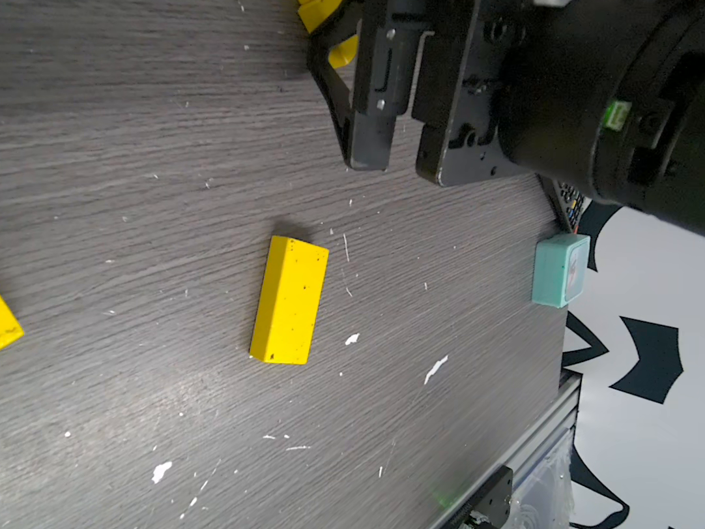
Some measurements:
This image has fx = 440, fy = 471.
Q: Tell me the width of the light blue block at (562, 253) in the real world.
a) 51 millimetres
b) 89 millimetres
c) 153 millimetres
A: a)
Q: In this image, is the small yellow block at (297, 258) narrower than 70 millimetres?
a) No
b) Yes
A: b)
Q: What distance is there between the small yellow block at (297, 258) and the light blue block at (562, 253)?
a) 224 millimetres
b) 330 millimetres
A: b)
Q: Distance of the light blue block at (562, 253) from the lens?
a) 288 millimetres
b) 426 millimetres
c) 132 millimetres
d) 195 millimetres
A: b)
